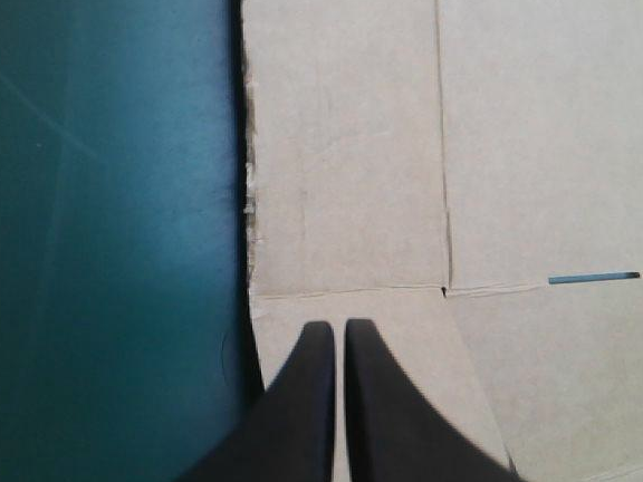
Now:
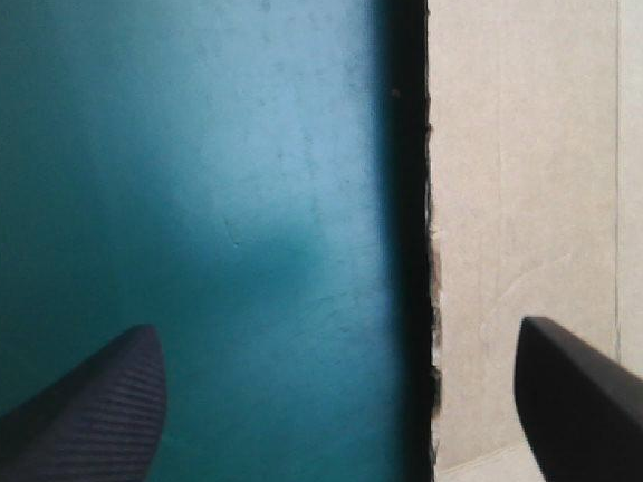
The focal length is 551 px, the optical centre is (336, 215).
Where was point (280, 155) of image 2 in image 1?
out of view
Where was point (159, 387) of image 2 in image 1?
on the gripper
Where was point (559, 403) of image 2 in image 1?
on the gripper
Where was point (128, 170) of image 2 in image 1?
out of view
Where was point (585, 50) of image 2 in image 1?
out of view
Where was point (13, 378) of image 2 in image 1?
out of view
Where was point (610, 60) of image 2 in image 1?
out of view
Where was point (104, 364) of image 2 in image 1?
on the gripper
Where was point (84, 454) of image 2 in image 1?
on the gripper
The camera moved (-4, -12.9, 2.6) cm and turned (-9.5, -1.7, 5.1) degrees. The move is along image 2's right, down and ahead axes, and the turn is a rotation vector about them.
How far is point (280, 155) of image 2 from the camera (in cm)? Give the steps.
In image 1: out of view, so can't triangulate
Depth ≈ 18.7 cm
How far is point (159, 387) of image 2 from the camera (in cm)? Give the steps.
In image 1: it moves with the camera, so can't triangulate
Depth ≈ 11.5 cm
